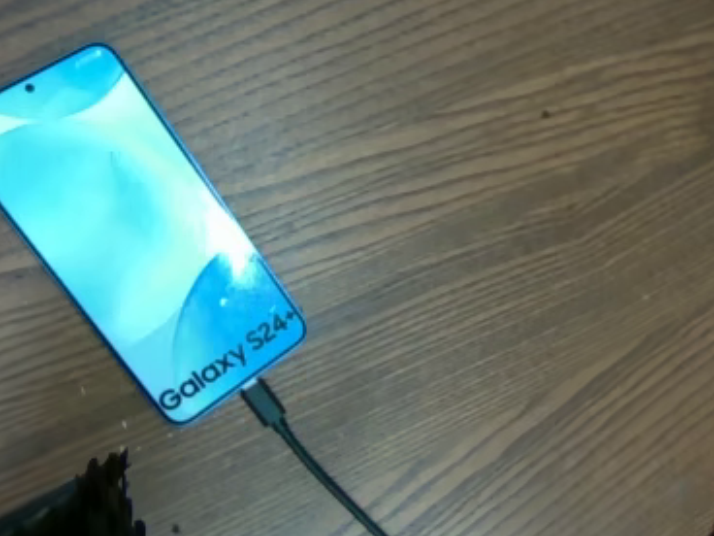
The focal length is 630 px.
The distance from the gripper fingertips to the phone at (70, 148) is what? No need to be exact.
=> Around 24 centimetres to the phone at (70, 148).
